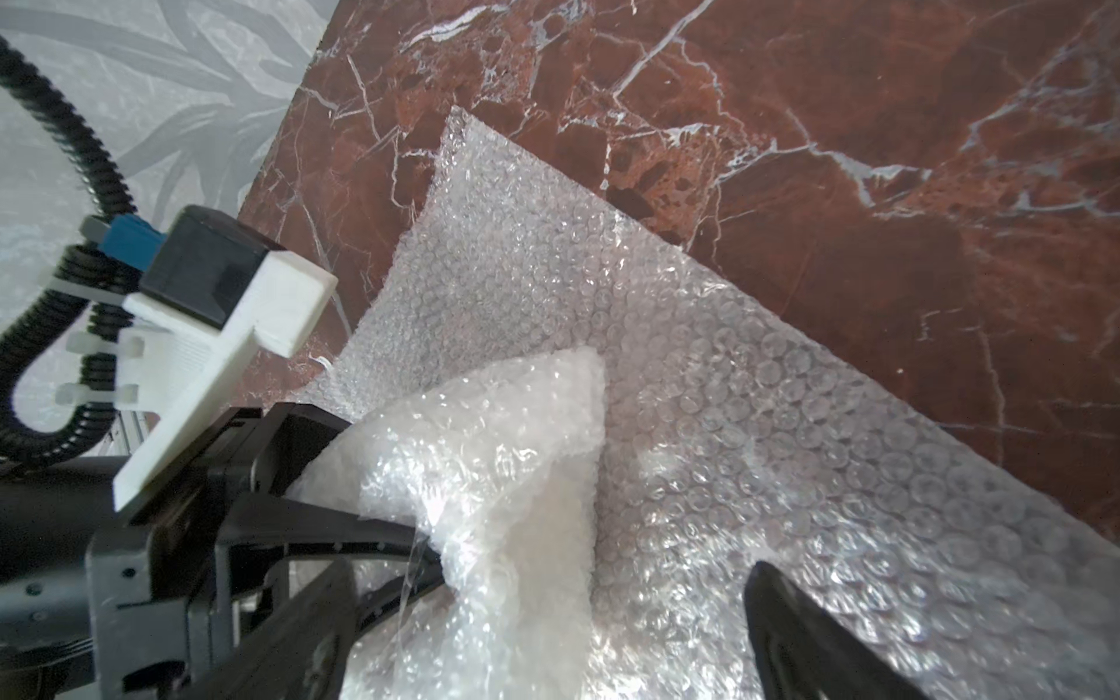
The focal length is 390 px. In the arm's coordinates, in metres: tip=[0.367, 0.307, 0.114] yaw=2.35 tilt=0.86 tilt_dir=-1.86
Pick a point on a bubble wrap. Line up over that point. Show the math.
Bubble wrap: at (767, 458)
Going straight down, the gripper lands at: (656, 525)
Offset right in the image ≈ 0.049 m
Offset up in the image ≈ 0.028 m
Image right, in the arm's axes = (cos(yaw), sin(yaw)) = (cos(2.35), sin(2.35)) = (-0.703, 0.711)
Image up, in the arm's axes = (-sin(yaw), cos(yaw)) = (-0.711, -0.703)
Move = offset right × image right + offset up × image up = 0.049 × (-0.703, 0.711) + 0.028 × (-0.711, -0.703) = (-0.054, 0.015) m
New position = tip + move = (0.367, 0.307) + (-0.054, 0.015) = (0.313, 0.322) m
Length of the move = √((-0.054)² + 0.015²) = 0.056 m
Already lined up (within 0.02 m)? 0.056 ≥ 0.02, so no
